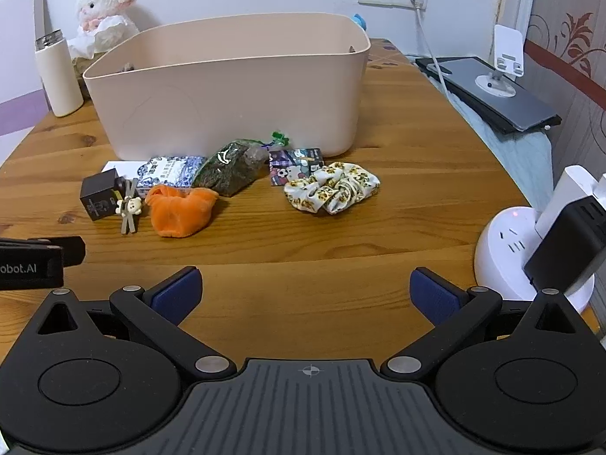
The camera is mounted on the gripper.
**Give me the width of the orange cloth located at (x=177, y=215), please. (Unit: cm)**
4 cm

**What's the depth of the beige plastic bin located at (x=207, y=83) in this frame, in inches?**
10 in

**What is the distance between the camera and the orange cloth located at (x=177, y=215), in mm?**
255 mm

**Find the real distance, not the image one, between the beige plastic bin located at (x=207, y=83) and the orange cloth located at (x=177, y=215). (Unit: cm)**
12 cm

